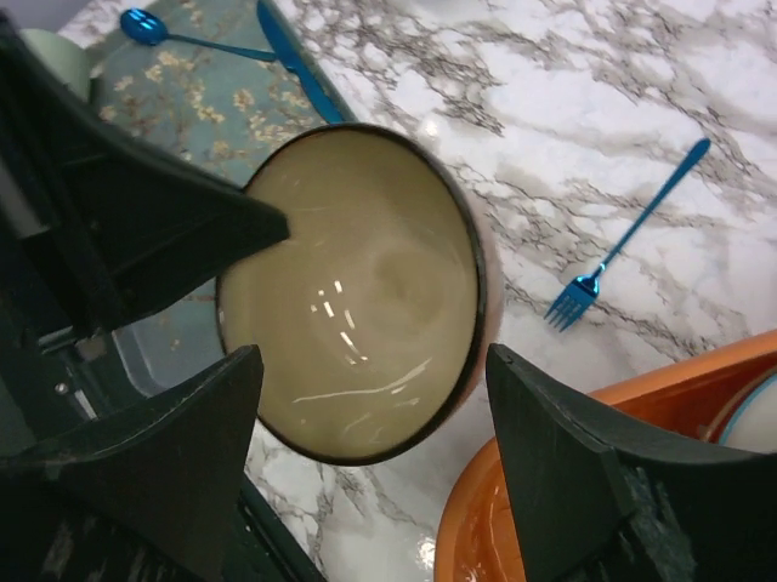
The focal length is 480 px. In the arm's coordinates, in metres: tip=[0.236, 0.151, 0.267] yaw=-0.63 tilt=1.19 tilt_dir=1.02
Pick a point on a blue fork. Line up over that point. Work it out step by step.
Blue fork: at (580, 291)
Spot straight below the gripper: (406, 382)
Gap right in the picture ≈ 0.115 m
Gap up in the picture ≈ 0.092 m
Picture right, in the arm's axes = (cos(yaw), sin(yaw)) = (cos(-0.63), sin(-0.63)) = (0.808, -0.589)
Picture up, in the arm's axes = (-sin(yaw), cos(yaw)) = (0.589, 0.808)
Move = gap right * picture right + gap up * picture up = 0.115 * (0.808, -0.589) + 0.092 * (0.589, 0.808) = (0.147, 0.007) m
New position = tip + move = (0.236, 0.151) + (0.147, 0.007) = (0.383, 0.158) m
Distance to move = sqrt(0.147^2 + 0.007^2) = 0.147 m
Lined up before the move (within 0.02 m)? 0.147 >= 0.02, so no
